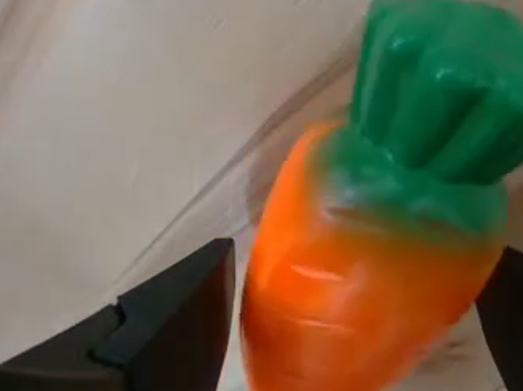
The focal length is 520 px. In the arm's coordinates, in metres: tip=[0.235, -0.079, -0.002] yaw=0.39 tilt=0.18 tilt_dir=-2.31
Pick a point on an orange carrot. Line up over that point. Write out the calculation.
Orange carrot: pixel (368, 278)
Where the gripper would land: (355, 261)
Gap right in the picture ~ 0.004 m
Gap up in the picture ~ 0.011 m, after correcting for the viewing angle (in raw pixels, the point is below the landing spot)
Picture right, in the arm's axes = (cos(yaw), sin(yaw)) = (cos(0.39), sin(0.39)) = (0.925, 0.380)
Picture up, in the arm's axes = (-sin(yaw), cos(yaw)) = (-0.380, 0.925)
Move = gap right * picture right + gap up * picture up = 0.004 * (0.925, 0.380) + 0.011 * (-0.380, 0.925) = (0.000, 0.012) m
Goal = tip + move = (0.235, -0.079) + (0.000, 0.012) = (0.235, -0.067) m
Distance to move = sqrt(0.000**2 + 0.012**2) = 0.012 m
Lined up before the move (within 0.02 m)? 0.012 < 0.02, so yes
